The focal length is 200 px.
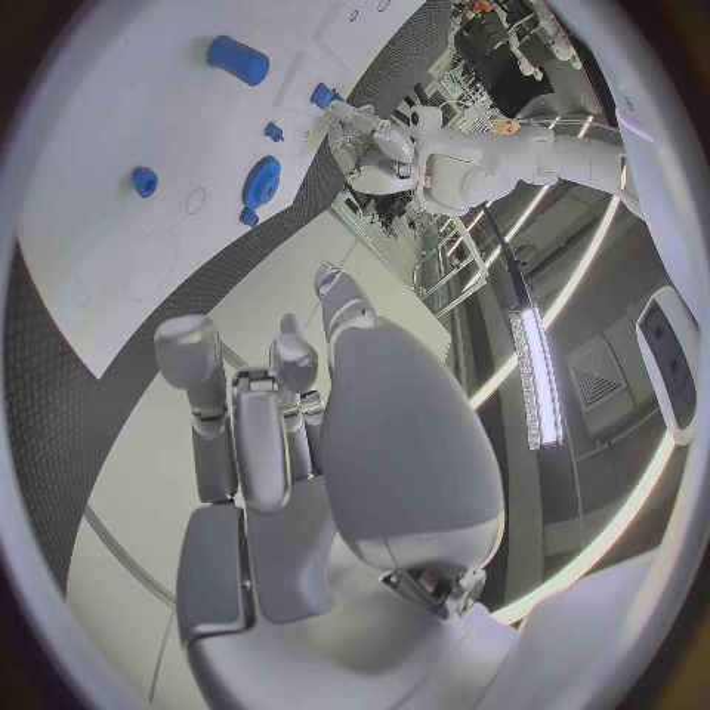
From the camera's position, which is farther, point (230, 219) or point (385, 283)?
point (385, 283)

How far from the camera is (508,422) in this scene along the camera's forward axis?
1462 mm

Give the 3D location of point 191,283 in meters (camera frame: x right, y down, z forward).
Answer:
(-0.214, -0.078, 0.219)

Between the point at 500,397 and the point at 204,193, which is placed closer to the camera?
the point at 204,193

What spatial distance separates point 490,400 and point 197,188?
2269 mm

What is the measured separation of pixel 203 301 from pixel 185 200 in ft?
0.629

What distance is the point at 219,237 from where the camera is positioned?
21.4cm

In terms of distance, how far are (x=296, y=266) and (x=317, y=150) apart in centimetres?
69.0

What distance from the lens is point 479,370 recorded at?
6.411 feet

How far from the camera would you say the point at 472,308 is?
7.503 ft

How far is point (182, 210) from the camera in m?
0.127

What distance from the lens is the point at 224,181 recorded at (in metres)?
0.153

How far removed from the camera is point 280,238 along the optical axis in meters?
0.475

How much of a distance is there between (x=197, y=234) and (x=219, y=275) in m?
0.133

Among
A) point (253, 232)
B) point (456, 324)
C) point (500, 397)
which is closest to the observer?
point (253, 232)

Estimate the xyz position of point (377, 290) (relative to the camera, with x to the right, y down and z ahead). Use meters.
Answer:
(0.174, -0.291, 1.117)

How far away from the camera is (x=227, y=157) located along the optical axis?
133mm
